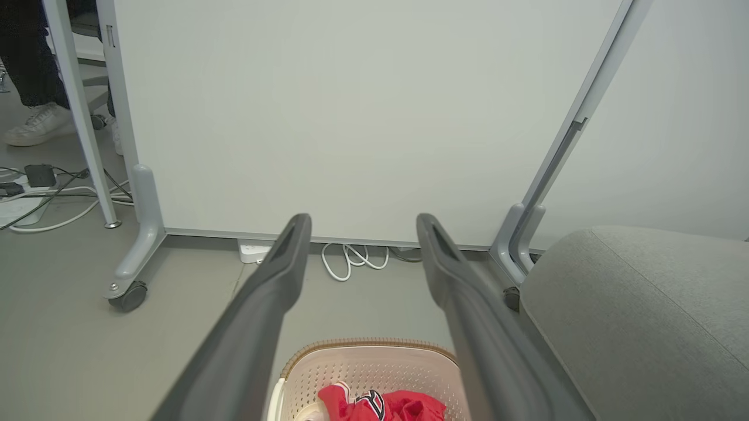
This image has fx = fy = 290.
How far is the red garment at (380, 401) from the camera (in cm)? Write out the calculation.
Physical size: about 18.0 cm
Opposite edges: (322, 401), (439, 401)
Apparent size = 439 - 322 = 117 px
Distance = focal length * physical size / apparent size = 290 * 18.0 / 117 = 44.6 cm
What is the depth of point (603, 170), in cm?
79.7
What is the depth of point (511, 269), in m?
0.83
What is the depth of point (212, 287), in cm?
66.3
